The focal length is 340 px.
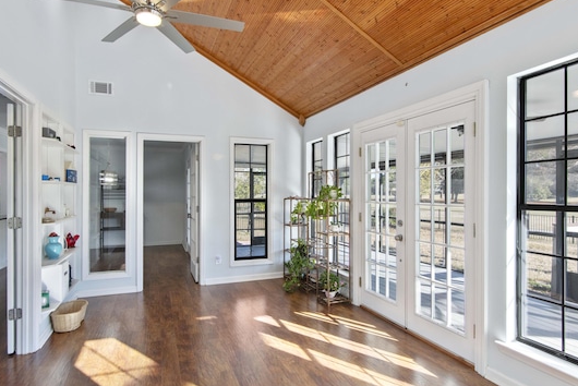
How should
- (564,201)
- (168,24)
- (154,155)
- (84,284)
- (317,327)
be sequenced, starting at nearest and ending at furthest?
(564,201) → (168,24) → (317,327) → (84,284) → (154,155)

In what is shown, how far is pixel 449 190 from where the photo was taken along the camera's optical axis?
3.18 meters

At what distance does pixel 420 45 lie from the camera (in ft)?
10.8

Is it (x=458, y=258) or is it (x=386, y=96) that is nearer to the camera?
(x=458, y=258)

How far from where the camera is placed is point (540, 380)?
7.85 feet

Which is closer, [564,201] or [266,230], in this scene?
[564,201]

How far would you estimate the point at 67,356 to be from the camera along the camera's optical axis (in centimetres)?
304

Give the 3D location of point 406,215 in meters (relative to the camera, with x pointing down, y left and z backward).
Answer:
(0.24, -1.24, -3.63)

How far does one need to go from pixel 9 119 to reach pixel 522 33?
4324 millimetres

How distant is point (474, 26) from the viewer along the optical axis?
2.84m

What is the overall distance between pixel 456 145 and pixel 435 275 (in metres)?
1.25

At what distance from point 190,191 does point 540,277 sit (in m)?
5.60

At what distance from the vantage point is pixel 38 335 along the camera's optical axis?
3.15m

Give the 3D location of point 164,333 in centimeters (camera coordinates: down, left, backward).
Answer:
(148, 132, -355)

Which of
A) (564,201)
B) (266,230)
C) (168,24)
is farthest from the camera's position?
(266,230)

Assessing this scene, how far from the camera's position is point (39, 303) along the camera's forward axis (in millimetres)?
3125

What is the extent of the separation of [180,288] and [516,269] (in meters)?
4.36

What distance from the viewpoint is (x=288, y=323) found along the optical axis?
3.87 meters

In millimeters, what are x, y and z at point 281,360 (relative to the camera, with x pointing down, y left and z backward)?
(1486, 66, -3013)

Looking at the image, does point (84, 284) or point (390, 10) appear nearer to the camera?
point (390, 10)

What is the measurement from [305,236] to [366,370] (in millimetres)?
3062

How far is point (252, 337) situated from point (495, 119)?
9.77 feet

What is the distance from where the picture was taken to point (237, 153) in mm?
5731
